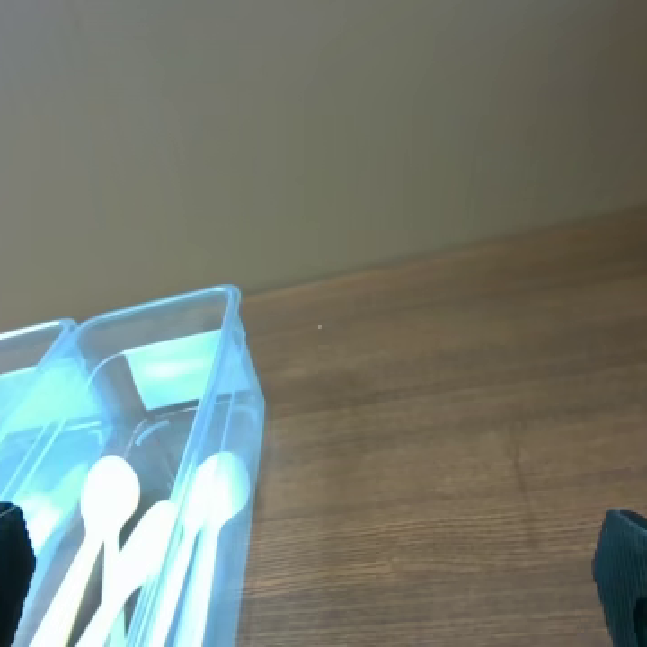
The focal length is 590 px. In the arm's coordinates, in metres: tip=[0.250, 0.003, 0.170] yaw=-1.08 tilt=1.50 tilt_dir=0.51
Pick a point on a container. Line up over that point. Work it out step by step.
Container: pixel (53, 396)
Going straight down, the gripper lands: below the image
Gap right in the image ≈ -0.237 m
Gap up in the image ≈ 0.285 m
Image right, in the arm's axes = (cos(yaw), sin(yaw)) = (cos(-1.08), sin(-1.08)) = (0.471, -0.882)
Image up, in the arm's axes = (-sin(yaw), cos(yaw)) = (0.882, 0.471)
Move = gap right × image right + gap up × image up = -0.237 × (0.471, -0.882) + 0.285 × (0.882, 0.471) = (0.140, 0.343) m
Goal = tip + move = (0.250, 0.003) + (0.140, 0.343) = (0.390, 0.346) m
Distance to move = √(0.140² + 0.343²) = 0.370 m
Lined up already (within 0.02 m)? 0.370 ≥ 0.02, so no
